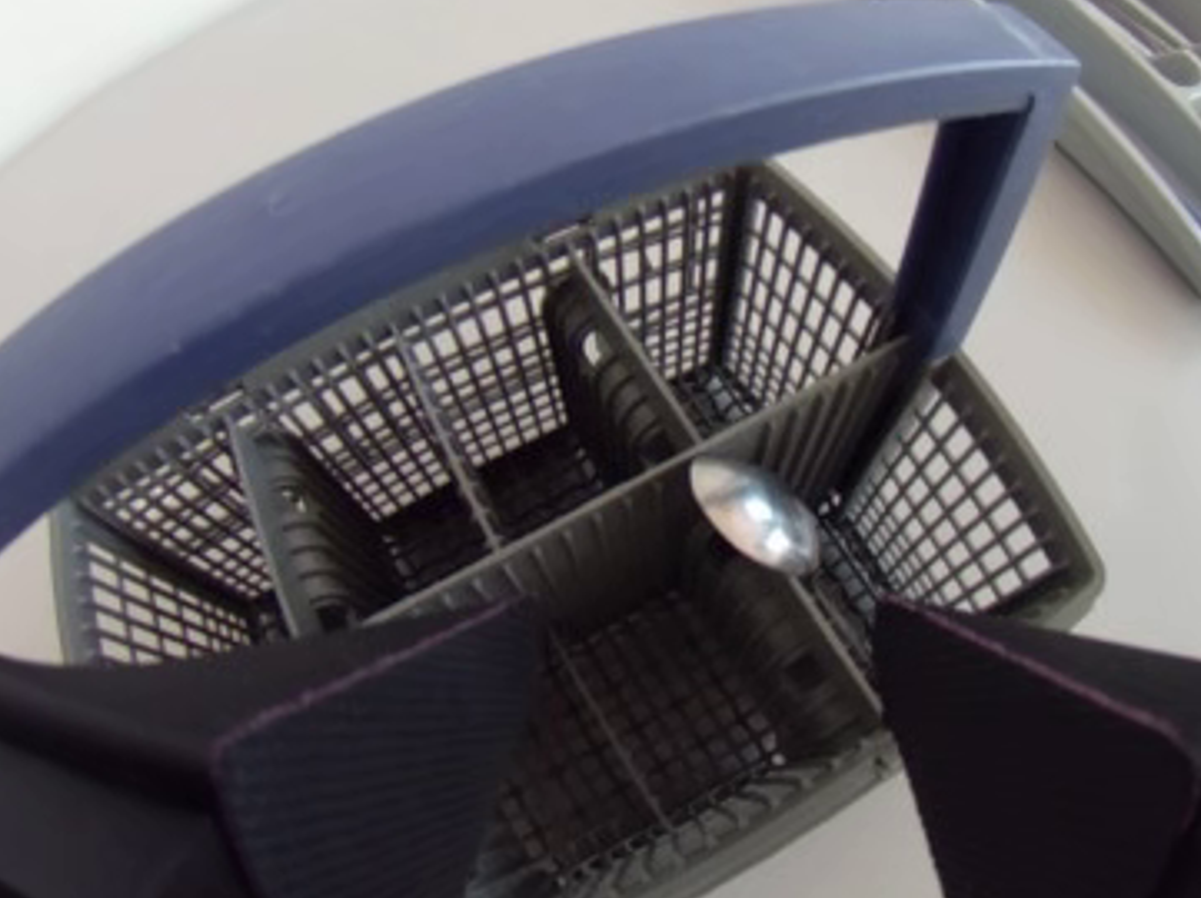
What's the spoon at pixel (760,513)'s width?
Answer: About 19 millimetres.
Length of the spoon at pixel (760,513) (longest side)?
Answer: About 35 millimetres.
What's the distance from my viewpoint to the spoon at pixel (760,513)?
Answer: About 158 millimetres.
